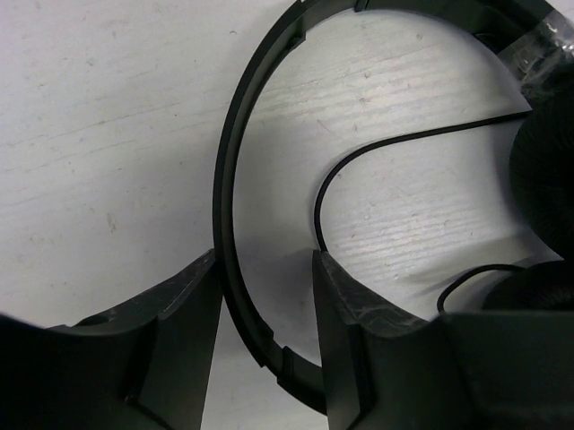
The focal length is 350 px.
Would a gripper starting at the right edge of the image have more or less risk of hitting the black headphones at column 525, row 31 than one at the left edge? More
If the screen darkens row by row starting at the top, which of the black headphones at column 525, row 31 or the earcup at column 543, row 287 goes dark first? The black headphones
